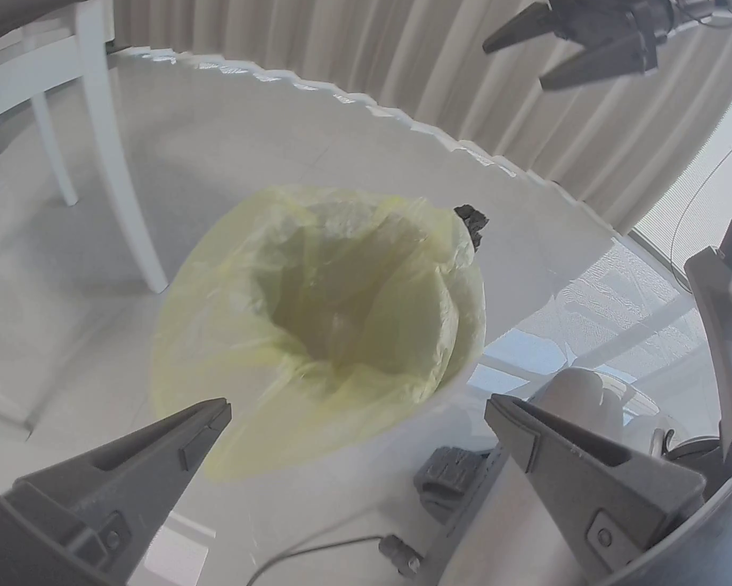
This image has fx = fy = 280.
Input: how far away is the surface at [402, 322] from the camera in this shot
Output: Roughly 24.5 cm.
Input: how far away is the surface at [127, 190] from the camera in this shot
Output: Roughly 24.2 cm.
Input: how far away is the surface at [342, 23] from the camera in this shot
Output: Roughly 89.0 cm.
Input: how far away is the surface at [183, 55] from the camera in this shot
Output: Roughly 101.2 cm.
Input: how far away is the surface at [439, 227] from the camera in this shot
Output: Roughly 29.9 cm.
